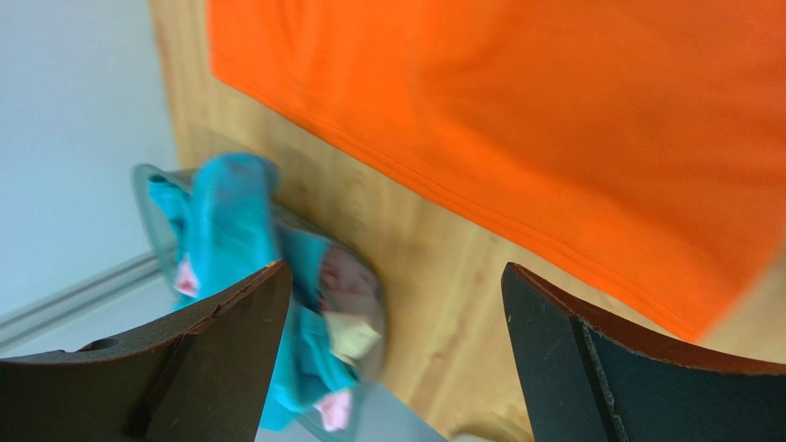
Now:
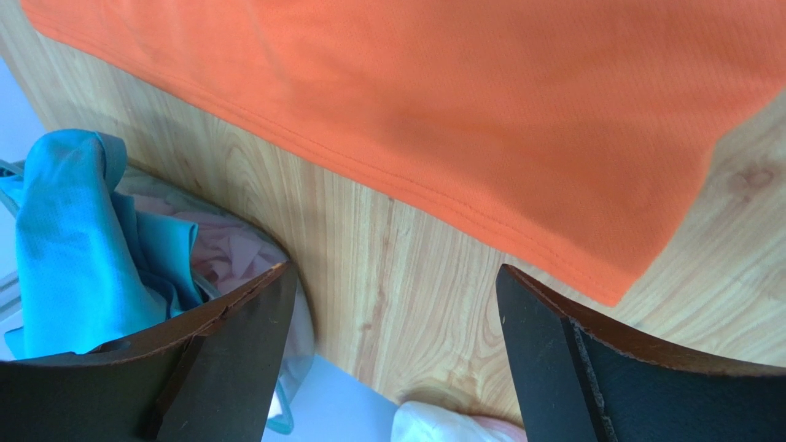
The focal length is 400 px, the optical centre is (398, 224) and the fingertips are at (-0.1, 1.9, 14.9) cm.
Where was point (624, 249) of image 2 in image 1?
[709, 290]
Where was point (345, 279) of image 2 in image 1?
[428, 307]
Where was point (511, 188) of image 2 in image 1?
[612, 235]
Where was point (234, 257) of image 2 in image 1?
[342, 274]
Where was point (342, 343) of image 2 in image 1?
[406, 370]
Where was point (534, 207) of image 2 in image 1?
[630, 252]
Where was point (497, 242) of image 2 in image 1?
[590, 279]
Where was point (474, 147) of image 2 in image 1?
[585, 201]
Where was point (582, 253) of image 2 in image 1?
[668, 291]
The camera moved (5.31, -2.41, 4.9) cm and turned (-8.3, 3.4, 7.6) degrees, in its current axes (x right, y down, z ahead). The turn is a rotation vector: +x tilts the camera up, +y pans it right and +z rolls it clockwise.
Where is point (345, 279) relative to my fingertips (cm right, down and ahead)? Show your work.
Match in image 1: (428, 307)
Lens distortion: small
Without the rotation = (428, 307) rotated by (8.3, -3.4, -7.6) degrees = (411, 245)
Shift in x = 411 − 345 = 66 px
Pixels from centre = 411 − 398 = 13 px
Depth = (focal length × move right − pixels from centre × move ahead) / shift = (400 × 5.31 − 13 × 4.9) / 66 = (2124 − 63.7) / 66 = 2060.3 / 66 = 31.2 cm
Right of the camera = (x − centre x) × depth / focal length = (345 − 398) × 31.2 / 400 = -4.1 cm
Down from the camera = (y − centre y) × depth / focal length = (279 − 224) × 31.2 / 400 = 4.3 cm
From the fingertips = (right, down, depth) − fingertips = (-4.1, 4.3, 31.2) − (-0.1, 1.9, 14.9) = (-4.0, 2.4, 16.3) cm
If I closed now, would that point be between the fingertips? no
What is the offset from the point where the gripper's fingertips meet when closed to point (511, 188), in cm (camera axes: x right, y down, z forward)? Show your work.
Match in image 1: (612, 235)
Lens distortion: small
Without the rotation = (612, 235) rotated by (8.3, -3.4, -7.6) degrees = (580, 151)
Shift in x = 580 − 511 = 69 px
Pixels from centre = 580 − 398 = 182 px
Depth = (focal length × move right − pixels from centre × move ahead) / shift = (400 × 5.31 − 182 × 4.9) / 69 = (2124 − 891.8) / 69 = 1232.2 / 69 = 17.9 cm
Right of the camera = (x − centre x) × depth / focal length = (511 − 398) × 17.9 / 400 = 5.1 cm
Down from the camera = (y − centre y) × depth / focal length = (188 − 224) × 17.9 / 400 = -1.6 cm
From the fingertips = (right, down, depth) − fingertips = (5.1, -1.6, 17.9) − (-0.1, 1.9, 14.9) = (5.2, -3.5, 3.0) cm
If I closed now, would that point be between the fingertips? no
